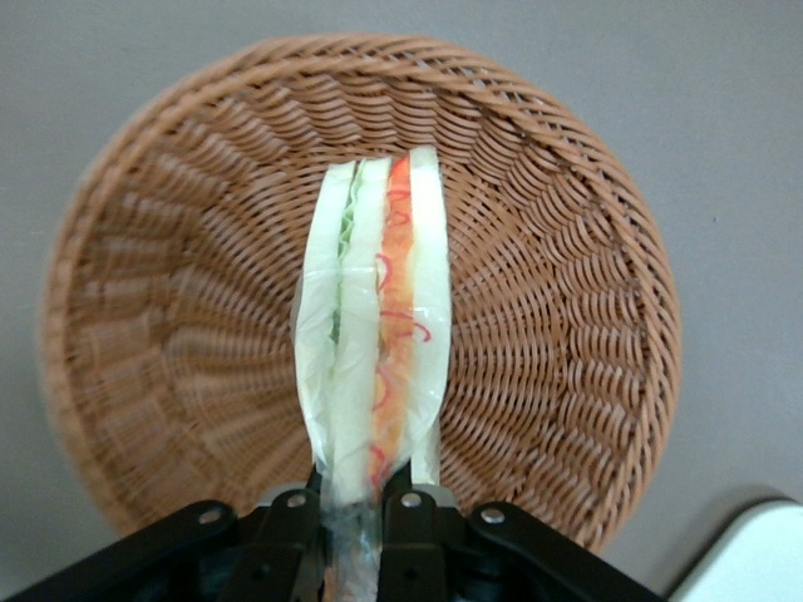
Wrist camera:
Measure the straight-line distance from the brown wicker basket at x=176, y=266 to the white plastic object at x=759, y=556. 383 mm
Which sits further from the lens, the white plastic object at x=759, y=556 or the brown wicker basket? The white plastic object
